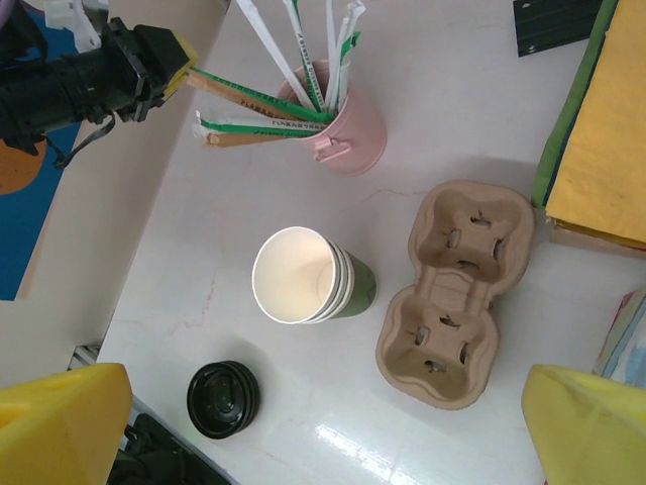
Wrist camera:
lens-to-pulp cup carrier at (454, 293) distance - 36.7 cm
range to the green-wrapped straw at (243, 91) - 42.8 cm
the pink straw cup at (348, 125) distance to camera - 42.0 cm
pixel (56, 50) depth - 56.5 cm
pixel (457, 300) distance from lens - 36.6 cm
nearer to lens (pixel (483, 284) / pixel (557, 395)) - pixel (557, 395)
